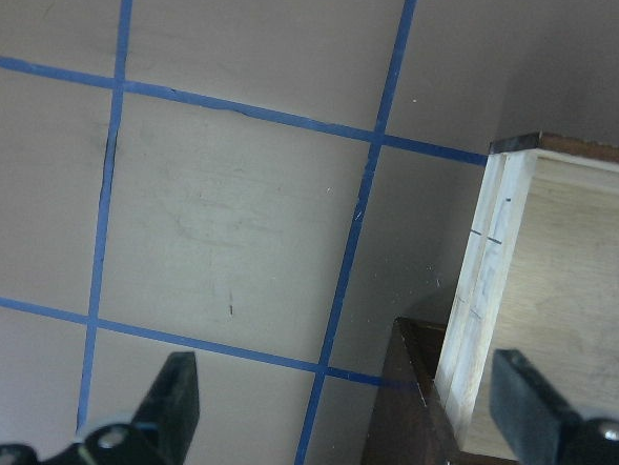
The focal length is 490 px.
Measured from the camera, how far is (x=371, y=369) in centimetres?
48.9

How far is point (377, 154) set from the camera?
44.2cm

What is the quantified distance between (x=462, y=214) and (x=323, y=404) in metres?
0.235

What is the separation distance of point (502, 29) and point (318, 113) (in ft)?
0.556

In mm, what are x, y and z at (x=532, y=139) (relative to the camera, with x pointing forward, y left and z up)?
(281, -127, 53)

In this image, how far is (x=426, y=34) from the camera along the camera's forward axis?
0.419 metres

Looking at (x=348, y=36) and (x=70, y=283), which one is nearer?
(x=348, y=36)

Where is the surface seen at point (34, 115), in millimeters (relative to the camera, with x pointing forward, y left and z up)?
(446, 250, 107)

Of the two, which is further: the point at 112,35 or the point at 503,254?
the point at 112,35

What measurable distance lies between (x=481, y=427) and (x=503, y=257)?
10.9cm

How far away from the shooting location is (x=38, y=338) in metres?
0.496

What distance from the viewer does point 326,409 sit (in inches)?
19.72

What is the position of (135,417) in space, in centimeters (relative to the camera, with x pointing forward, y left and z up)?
(11.1, 3.9, -4.2)

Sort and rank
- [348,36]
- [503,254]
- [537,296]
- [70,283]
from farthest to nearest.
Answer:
1. [70,283]
2. [348,36]
3. [537,296]
4. [503,254]

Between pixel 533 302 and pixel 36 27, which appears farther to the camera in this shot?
pixel 36 27

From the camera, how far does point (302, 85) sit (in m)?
0.432

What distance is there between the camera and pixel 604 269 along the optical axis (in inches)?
12.86

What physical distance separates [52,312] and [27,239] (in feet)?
0.252

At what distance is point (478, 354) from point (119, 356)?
1.170 ft

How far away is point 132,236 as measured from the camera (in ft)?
1.535

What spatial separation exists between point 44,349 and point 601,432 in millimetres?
525

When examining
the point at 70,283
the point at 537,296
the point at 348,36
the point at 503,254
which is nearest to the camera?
the point at 503,254

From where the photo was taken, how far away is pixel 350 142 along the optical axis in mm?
441
